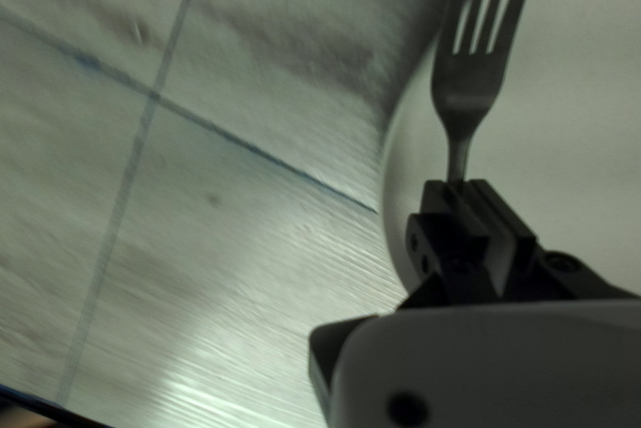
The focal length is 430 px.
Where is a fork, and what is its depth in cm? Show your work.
Position in the image: (478, 23)
Edge pixels: (432, 77), (497, 94)
Size in the image = sqrt((497 - 432)^2 + (94 - 77)^2) = 67 px
Actual size ≈ 2.2 cm
Distance = focal length * actual size / size in the image = 430 * 2.2 / 67 = 14.1 cm
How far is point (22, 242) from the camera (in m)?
0.283
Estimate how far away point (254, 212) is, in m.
0.250
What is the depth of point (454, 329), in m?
0.079
